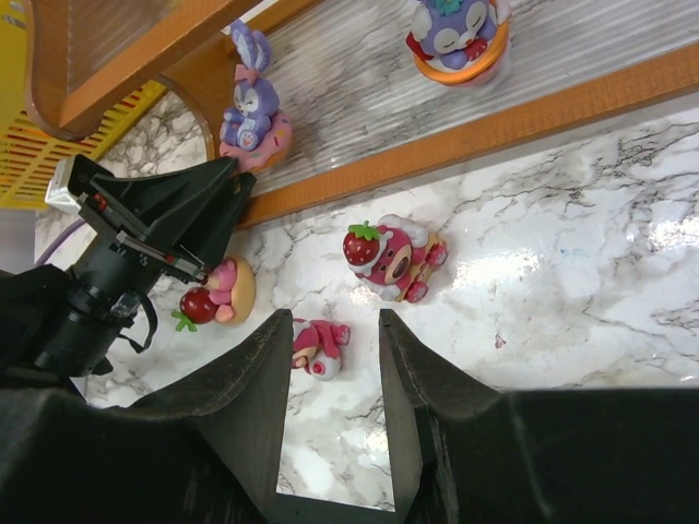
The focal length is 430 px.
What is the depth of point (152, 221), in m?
0.31
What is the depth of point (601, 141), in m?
0.24
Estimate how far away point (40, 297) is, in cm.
28.8
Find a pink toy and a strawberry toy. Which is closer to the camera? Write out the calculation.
Pink toy: at (317, 337), depth ~ 29.7 cm
Strawberry toy: at (198, 310), depth ~ 35.1 cm
Comparison: 29.7 < 35.1
Closer: pink toy
